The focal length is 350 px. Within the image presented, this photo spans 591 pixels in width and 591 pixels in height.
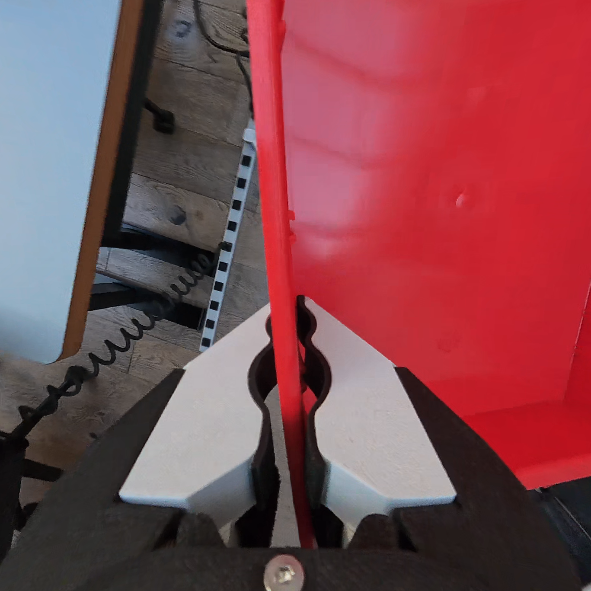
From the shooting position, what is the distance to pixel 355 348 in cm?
10.2

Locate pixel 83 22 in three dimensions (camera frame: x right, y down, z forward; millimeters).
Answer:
(-197, -250, 355)

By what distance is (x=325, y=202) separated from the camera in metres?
0.17

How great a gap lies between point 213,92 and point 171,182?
287 millimetres

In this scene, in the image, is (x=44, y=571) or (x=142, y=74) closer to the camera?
(x=44, y=571)

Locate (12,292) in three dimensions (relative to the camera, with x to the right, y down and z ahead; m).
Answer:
(-0.315, -0.001, 0.389)

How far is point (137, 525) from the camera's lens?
0.06 m

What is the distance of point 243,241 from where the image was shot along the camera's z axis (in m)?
1.13

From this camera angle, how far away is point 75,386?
124.7cm

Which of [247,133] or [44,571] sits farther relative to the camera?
[247,133]

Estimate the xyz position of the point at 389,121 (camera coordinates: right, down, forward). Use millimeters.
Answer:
(43, -77, 168)

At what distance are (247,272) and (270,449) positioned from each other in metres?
1.07

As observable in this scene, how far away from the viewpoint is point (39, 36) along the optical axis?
362 millimetres

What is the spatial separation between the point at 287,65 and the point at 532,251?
15.7 cm

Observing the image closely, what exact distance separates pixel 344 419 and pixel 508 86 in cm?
18.2

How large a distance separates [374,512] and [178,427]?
0.148 feet

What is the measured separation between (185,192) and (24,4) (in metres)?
0.78

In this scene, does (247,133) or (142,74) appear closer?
(142,74)

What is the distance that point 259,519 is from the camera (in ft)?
1.24

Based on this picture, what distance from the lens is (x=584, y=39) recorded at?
0.18 meters

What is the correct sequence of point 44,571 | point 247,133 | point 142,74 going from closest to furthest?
point 44,571, point 142,74, point 247,133

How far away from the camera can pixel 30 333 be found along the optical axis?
1.281ft

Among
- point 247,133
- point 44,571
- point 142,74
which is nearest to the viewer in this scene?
point 44,571
